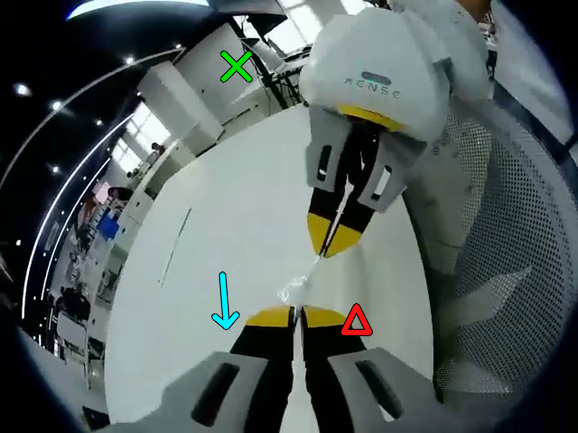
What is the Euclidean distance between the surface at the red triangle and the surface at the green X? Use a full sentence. The straight-line distance between the surface at the red triangle and the surface at the green X is 475.1 centimeters.
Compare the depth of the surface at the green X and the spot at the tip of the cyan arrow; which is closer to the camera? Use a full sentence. Between the surface at the green X and the spot at the tip of the cyan arrow, the one closer to the camera is the spot at the tip of the cyan arrow.
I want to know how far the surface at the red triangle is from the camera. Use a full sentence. The distance from the camera to the surface at the red triangle is 19.2 centimeters.
